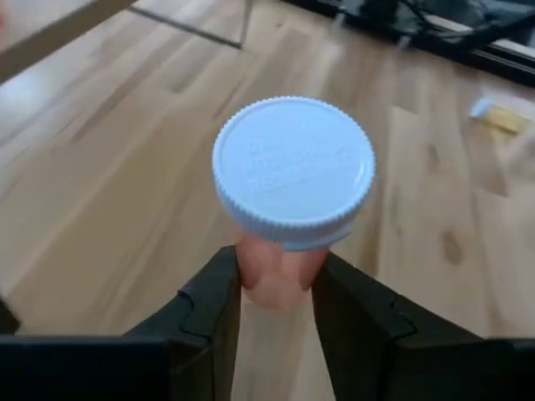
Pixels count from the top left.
**Question:** For my lab report, what is the width of the white cap at (292,155)? Tell me briefly.
**Answer:** The width across the white cap at (292,155) works out to 2.6 centimeters.

**Question:** What is the distance between the camera and the white cap at (292,155)? Tell me briefly.
**Answer:** The white cap at (292,155) is at a depth of 5.8 centimeters.

